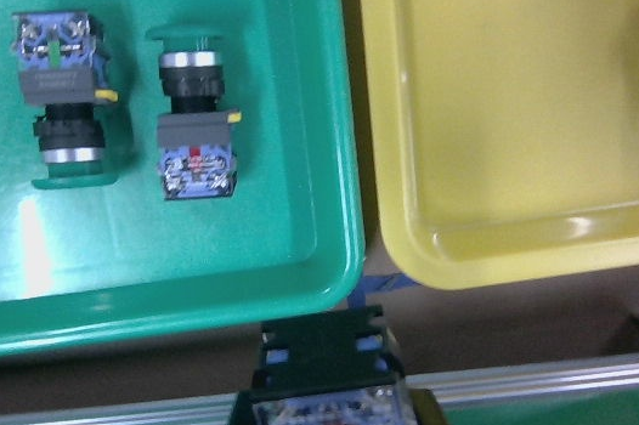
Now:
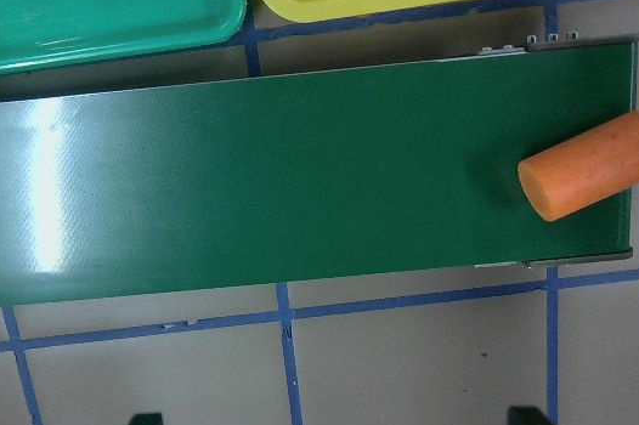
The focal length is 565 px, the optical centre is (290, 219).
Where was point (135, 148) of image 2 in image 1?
out of view
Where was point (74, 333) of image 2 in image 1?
out of view
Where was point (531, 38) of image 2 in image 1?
out of view
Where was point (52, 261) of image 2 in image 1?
out of view
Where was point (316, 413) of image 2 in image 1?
out of view
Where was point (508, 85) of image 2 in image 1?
out of view
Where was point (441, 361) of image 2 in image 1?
out of view
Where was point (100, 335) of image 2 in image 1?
out of view
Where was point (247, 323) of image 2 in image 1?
out of view
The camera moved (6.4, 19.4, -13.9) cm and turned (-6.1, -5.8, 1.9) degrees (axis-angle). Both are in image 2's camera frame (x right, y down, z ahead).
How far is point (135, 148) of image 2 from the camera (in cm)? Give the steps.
In image 1: out of view, so can't triangulate
Depth: about 39.6 cm
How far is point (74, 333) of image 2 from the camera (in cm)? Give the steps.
In image 1: out of view, so can't triangulate
Depth: about 50.7 cm
